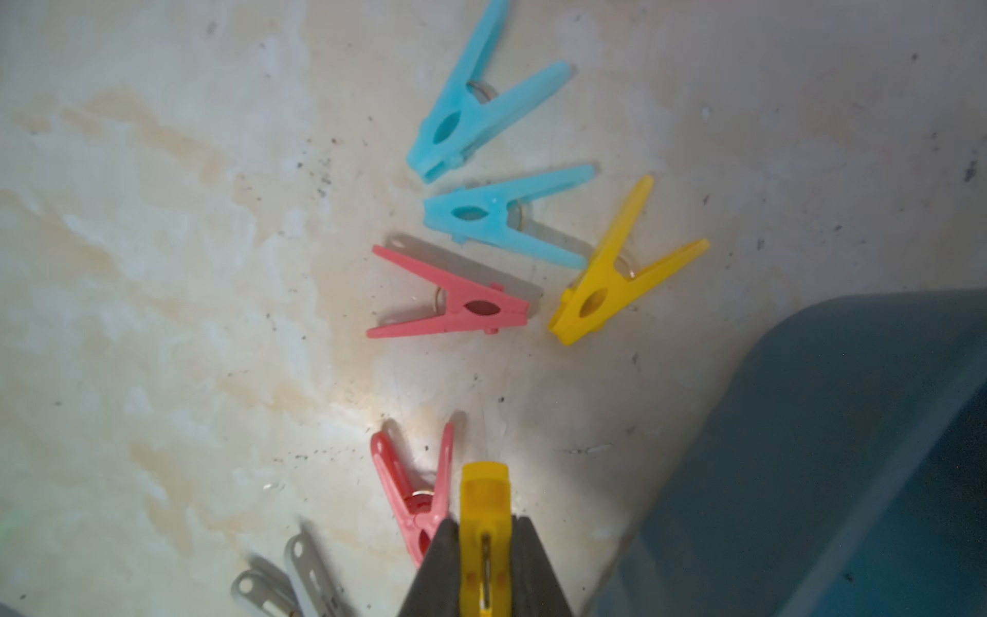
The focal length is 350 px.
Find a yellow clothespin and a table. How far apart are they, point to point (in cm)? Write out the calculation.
Yellow clothespin: pixel (484, 495), depth ≈ 8.1 cm
Table: pixel (160, 267), depth ≈ 12.8 cm
Difference in the image plane ≈ 13.4 cm
Depth difference = 12.8 - 8.1 = 4.7 cm
Straight-line distance = √(difference in the image plane² + depth difference²) = √(13.4² + 4.7²) = 14.2 cm
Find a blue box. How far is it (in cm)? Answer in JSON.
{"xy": [802, 438], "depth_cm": 9.1}
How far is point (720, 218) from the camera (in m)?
0.12
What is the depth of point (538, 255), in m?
0.12
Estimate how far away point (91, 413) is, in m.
0.14
